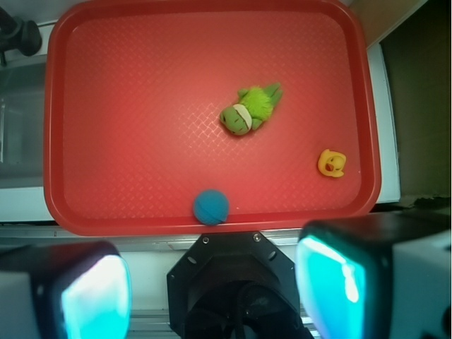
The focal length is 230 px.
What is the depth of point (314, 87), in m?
0.295
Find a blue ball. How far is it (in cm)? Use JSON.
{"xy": [212, 206], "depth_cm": 25.5}
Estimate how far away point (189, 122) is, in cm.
28.6
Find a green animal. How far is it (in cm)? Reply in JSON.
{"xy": [251, 110], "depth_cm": 26.7}
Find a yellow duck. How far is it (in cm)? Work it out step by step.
Pixel: (331, 163)
Edges: (317, 161), (344, 165)
Size in the image = √((344 − 317)² + (165 − 161)²) = 27 px
Actual size ≈ 3.0 cm
Depth = focal length × actual size / size in the image = 230 × 3.0 / 27 = 25.6 cm
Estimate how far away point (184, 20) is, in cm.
29.5
